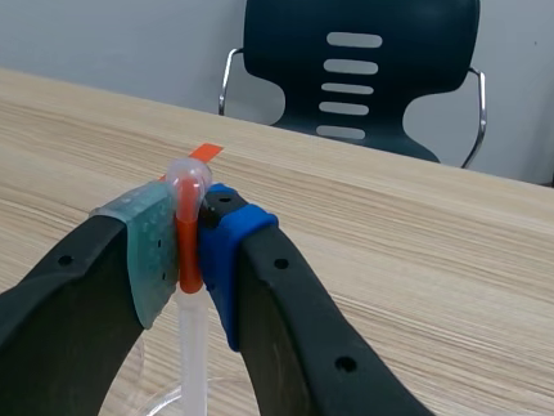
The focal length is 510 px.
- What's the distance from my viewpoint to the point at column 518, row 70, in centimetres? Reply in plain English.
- Maybe 121.1 centimetres.
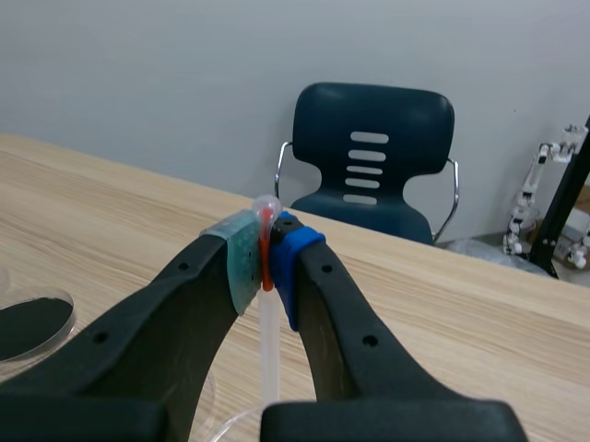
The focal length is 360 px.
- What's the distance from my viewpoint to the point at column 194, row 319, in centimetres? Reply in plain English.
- Maybe 8.4 centimetres.
